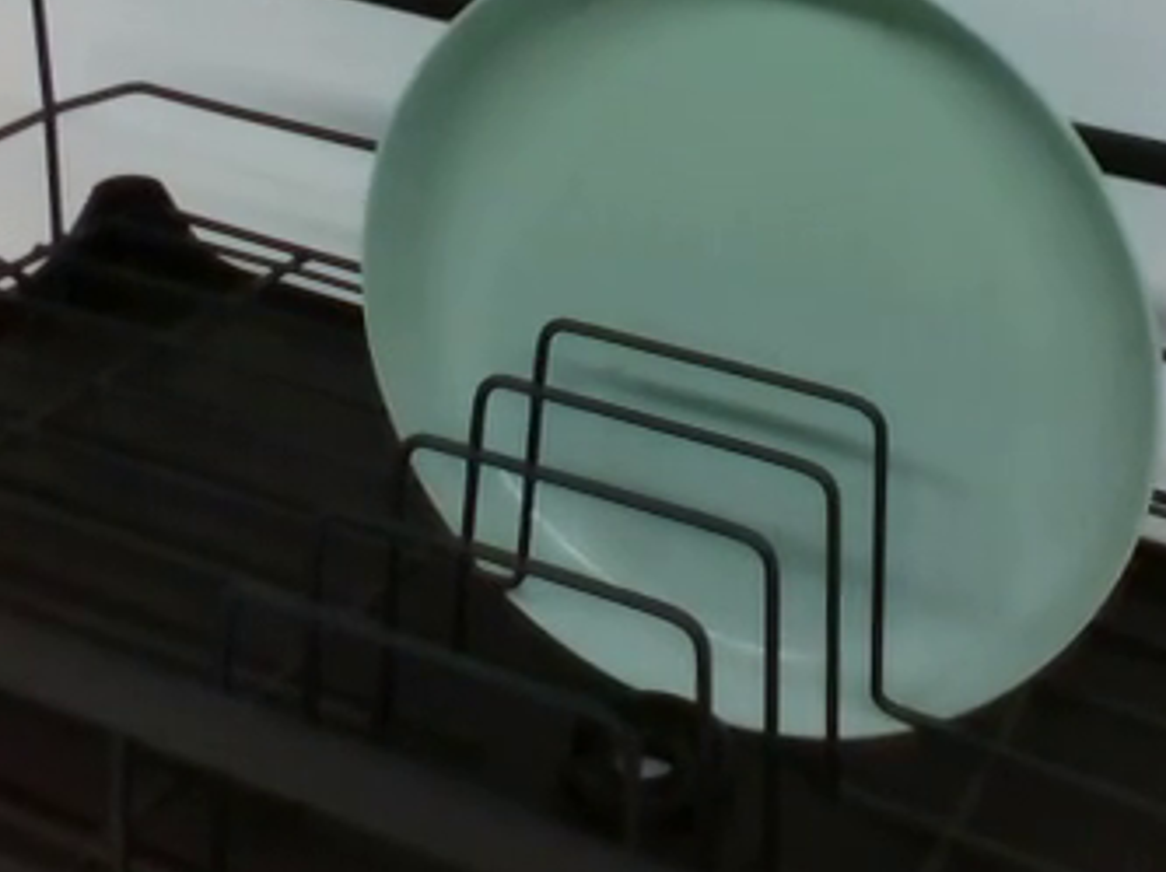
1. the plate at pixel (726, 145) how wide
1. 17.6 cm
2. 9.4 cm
1
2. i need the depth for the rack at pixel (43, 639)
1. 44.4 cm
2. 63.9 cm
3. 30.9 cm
3
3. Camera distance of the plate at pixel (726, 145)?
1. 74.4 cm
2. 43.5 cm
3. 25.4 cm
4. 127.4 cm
2
